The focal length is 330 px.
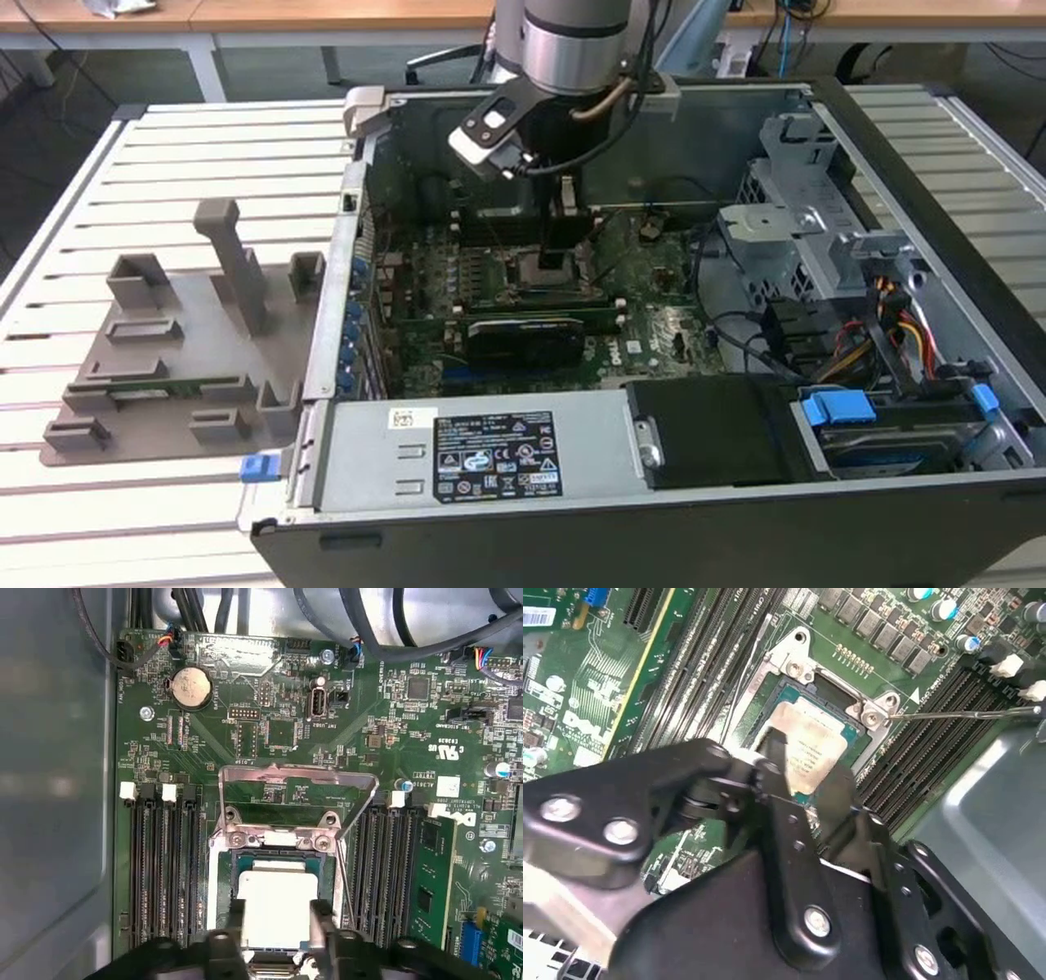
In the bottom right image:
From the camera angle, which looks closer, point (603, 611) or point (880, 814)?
point (603, 611)

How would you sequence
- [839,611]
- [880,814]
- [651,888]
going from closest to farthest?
1. [839,611]
2. [880,814]
3. [651,888]

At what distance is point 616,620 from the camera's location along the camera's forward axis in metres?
0.151

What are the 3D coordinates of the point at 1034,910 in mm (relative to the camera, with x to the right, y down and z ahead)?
(97, 50, 123)

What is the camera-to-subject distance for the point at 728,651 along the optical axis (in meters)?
0.155

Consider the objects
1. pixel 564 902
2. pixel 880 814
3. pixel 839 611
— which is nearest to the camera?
pixel 564 902

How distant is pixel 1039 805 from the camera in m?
0.144

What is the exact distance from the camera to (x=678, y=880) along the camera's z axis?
0.219 meters

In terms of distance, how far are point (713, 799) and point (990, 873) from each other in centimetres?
12.9

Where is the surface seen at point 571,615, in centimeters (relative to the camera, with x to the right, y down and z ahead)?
(-8.9, -7.0, 13.4)

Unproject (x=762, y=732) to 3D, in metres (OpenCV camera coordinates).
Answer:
(-0.010, -0.025, 0.165)

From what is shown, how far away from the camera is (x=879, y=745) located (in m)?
0.178

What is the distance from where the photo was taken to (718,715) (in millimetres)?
169

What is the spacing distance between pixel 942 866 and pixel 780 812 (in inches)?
2.61

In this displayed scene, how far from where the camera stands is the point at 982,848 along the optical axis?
0.511 ft

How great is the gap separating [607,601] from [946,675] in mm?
166

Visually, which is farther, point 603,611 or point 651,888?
point 651,888

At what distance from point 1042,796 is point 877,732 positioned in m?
0.080

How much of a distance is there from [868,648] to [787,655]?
39 millimetres

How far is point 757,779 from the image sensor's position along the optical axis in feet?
0.354

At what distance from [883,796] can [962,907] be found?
0.315 ft

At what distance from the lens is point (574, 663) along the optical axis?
6.24 inches

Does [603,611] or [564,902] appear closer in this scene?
[564,902]
